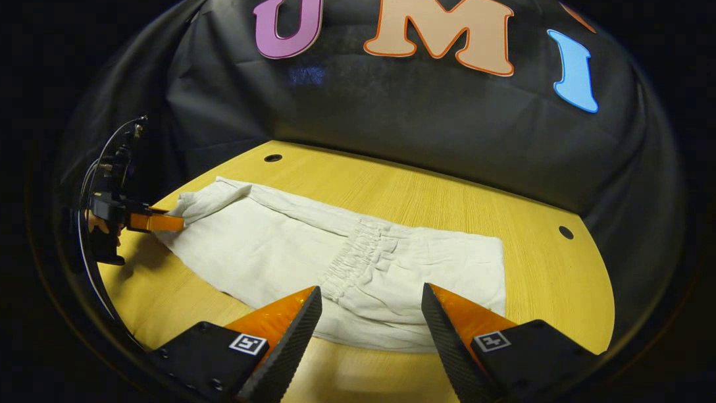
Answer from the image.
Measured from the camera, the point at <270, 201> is 43 centimeters away.
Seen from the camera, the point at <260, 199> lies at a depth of 44 centimeters.
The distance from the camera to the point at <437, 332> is 10 centimeters.
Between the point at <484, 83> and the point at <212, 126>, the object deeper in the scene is the point at <212, 126>.
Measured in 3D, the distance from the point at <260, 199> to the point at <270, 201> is 3 centimeters.
